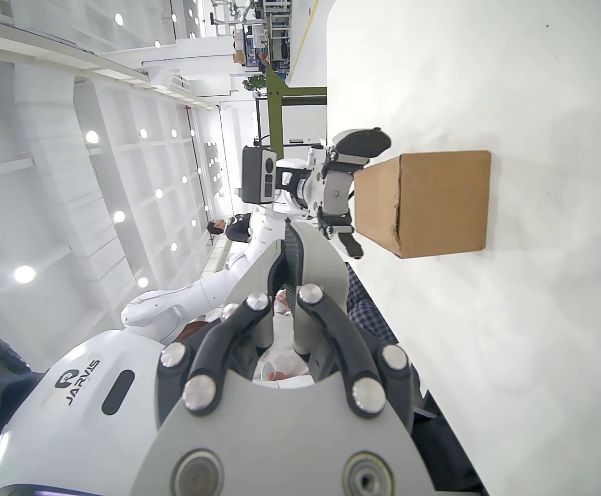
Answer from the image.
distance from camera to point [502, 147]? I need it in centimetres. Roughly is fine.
Approx. 16 centimetres
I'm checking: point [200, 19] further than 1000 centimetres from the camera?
No
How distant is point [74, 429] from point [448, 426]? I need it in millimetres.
Approx. 783 millimetres
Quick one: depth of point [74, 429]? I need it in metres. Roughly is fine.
Approx. 0.26 metres
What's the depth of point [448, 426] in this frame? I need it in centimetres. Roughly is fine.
Approx. 53 centimetres
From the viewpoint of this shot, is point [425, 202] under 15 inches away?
Yes
